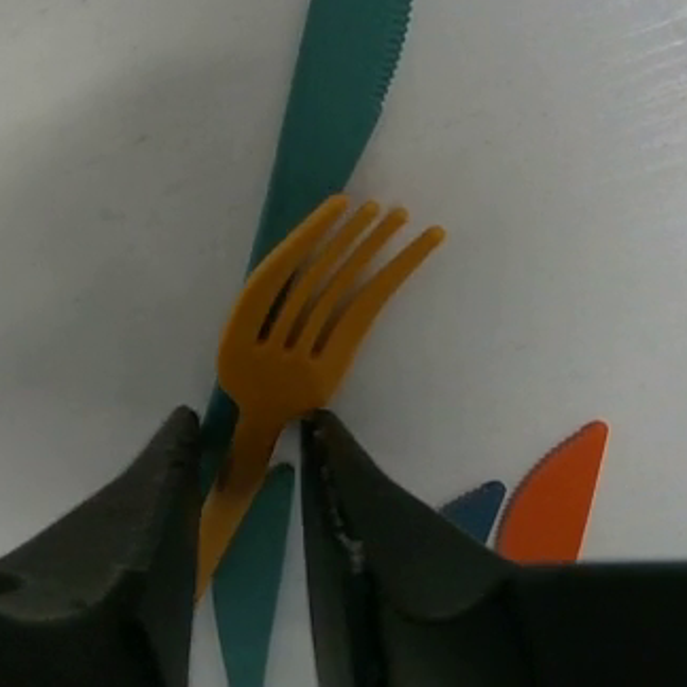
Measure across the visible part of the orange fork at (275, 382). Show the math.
Physical size ~ 1.9 cm
Edges: (220, 345), (313, 409)
Size in pixels = sqrt((313 - 220)**2 + (409 - 345)**2) = 113 px
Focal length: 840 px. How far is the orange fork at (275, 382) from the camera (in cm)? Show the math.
Distance from the camera = focal length * physical size / size in pixels = 840 * 1.9 / 113 = 14.1 cm
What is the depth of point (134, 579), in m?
0.08
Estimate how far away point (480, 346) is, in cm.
13.5
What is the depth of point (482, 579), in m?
0.07
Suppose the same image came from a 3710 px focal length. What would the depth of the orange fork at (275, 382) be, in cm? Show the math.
Distance from the camera = focal length * physical size / size in pixels = 3710 * 1.9 / 113 = 62.4 cm
